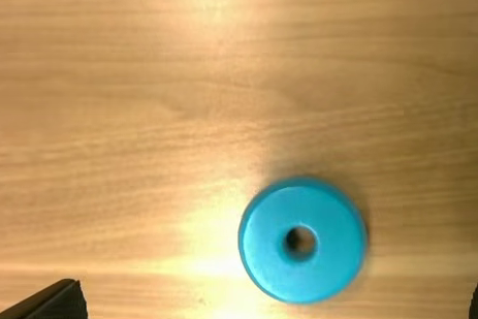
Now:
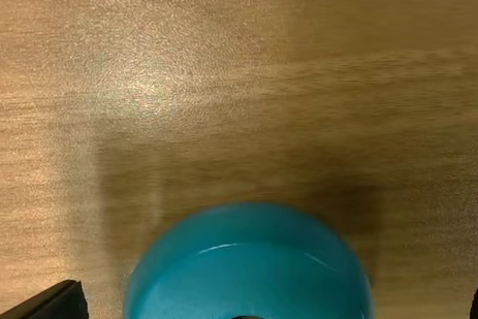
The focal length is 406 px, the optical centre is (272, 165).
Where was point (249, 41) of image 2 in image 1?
[301, 103]
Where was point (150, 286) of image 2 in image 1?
[253, 210]
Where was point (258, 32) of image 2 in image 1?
[305, 99]
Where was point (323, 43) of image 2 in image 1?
[334, 103]
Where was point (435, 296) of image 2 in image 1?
[408, 240]
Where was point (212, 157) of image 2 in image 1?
[283, 157]
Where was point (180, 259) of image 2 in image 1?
[268, 196]
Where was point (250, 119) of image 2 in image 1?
[302, 138]
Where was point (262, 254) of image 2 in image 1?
[306, 192]
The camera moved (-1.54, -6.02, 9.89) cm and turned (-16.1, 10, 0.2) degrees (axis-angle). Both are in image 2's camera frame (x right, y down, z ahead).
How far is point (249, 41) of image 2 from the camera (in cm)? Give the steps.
In image 1: (301, 103)
Lens distortion: small
Corrected for the turn = (301, 103) rotated by (16.1, -10, -0.2) degrees = (228, -23)
Disparity in y = -23 - 41 = -64 px
Pixels from centre = -23 - 165 = -188 px
Depth = (focal length * move down - pixels from centre * move ahead) / disparity = (406 * (-6.02) - (-188) * 9.89) / (-64) = (-2444.12 - (-1859.32)) / (-64) = -584.8 / (-64) = 9.1 cm
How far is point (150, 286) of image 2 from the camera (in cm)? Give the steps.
In image 1: (253, 210)
Lens distortion: small
Corrected for the turn = (253, 210) rotated by (16.1, -10, -0.2) degrees = (180, 95)
Disparity in y = 95 - 286 = -191 px
Pixels from centre = 95 - 165 = -70 px
Depth = (focal length * move down - pixels from centre * move ahead) / disparity = (406 * (-6.02) - (-70) * 9.89) / (-191) = (-2444.12 - (-692.3)) / (-191) = -1751.82 / (-191) = 9.2 cm
